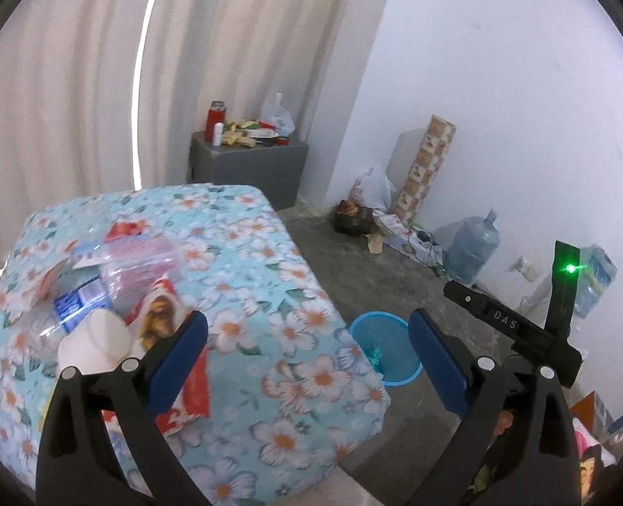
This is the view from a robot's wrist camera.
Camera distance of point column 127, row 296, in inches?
9.4 in
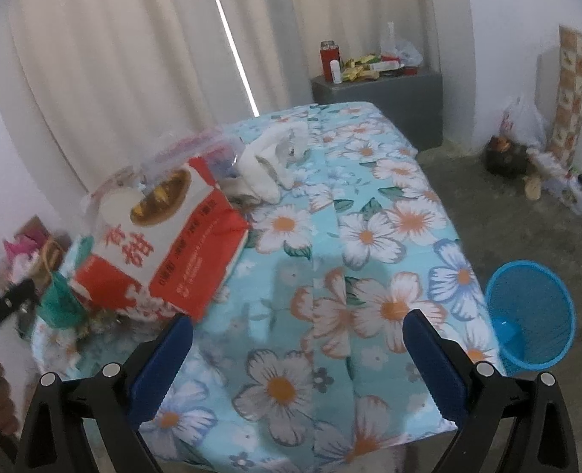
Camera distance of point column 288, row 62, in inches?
39.3 in
